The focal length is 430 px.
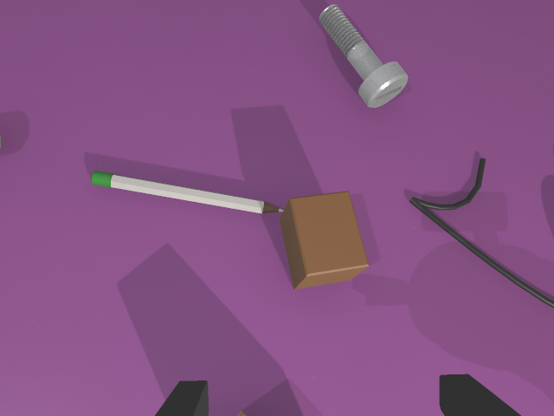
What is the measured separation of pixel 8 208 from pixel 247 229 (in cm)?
15.9

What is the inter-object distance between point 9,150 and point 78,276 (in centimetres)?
10.6

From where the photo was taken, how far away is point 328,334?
0.282 m

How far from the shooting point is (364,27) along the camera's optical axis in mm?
391

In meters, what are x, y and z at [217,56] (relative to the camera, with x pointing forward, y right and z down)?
(0.354, -0.049, -0.125)

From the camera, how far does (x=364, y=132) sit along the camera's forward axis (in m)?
0.347

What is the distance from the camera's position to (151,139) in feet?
1.037

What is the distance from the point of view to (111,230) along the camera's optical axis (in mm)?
286

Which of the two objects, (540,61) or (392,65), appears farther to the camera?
(540,61)

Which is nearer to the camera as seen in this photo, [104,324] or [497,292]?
[104,324]

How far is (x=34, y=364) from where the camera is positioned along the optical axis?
25.0cm

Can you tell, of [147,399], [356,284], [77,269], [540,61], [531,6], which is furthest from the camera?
[531,6]

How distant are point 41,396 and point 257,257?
151mm

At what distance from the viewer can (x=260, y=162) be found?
323mm

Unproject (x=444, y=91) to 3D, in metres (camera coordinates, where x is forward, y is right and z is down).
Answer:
(0.377, 0.148, -0.103)

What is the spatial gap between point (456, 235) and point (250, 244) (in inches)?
6.09

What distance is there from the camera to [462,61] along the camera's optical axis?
394 mm

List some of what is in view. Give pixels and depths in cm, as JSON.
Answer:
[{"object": "pencil", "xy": [181, 192], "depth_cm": 29.4}, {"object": "block", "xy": [322, 239], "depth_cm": 26.2}, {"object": "bolt", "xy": [363, 60], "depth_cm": 34.1}]
